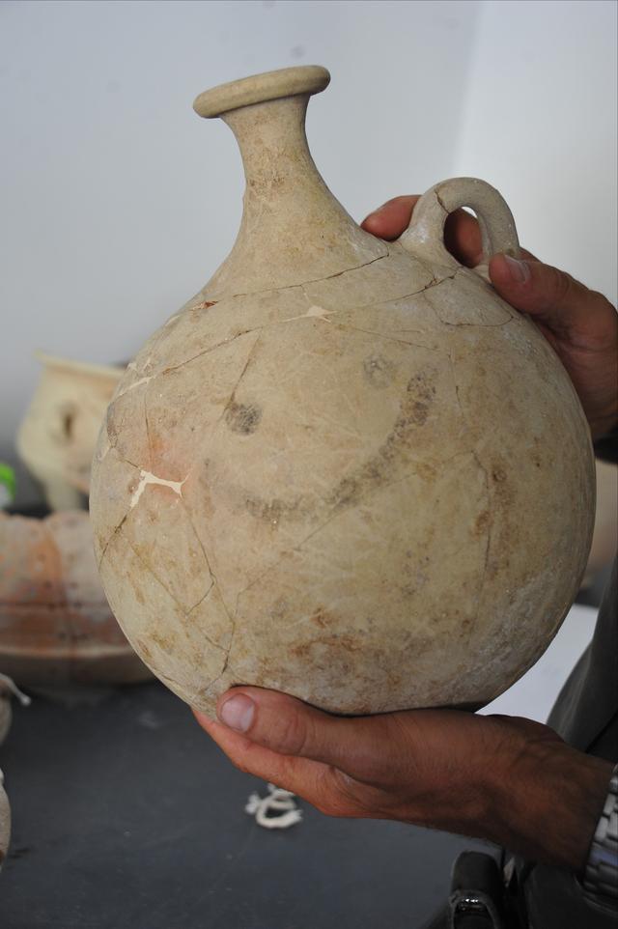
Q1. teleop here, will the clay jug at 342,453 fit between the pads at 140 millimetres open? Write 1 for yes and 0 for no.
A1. 0

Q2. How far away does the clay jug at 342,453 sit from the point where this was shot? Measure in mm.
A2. 640 millimetres

